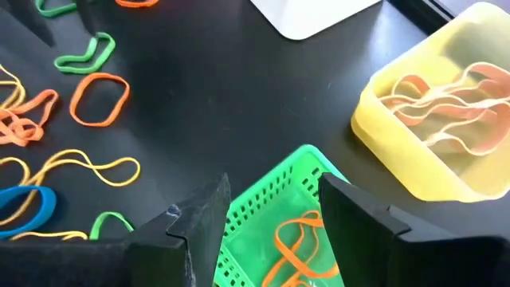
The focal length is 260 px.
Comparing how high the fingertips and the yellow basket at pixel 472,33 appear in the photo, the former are lower.
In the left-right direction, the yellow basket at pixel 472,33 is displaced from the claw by 22.4 centimetres right.
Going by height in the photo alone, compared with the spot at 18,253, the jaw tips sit higher.
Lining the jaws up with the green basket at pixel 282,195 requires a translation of 1.5 centimetres right and 7.2 centimetres down.
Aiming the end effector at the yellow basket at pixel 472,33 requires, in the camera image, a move up.
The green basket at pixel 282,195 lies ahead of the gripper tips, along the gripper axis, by 10.7 centimetres.
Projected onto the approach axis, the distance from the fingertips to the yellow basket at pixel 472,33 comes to 20.4 centimetres.
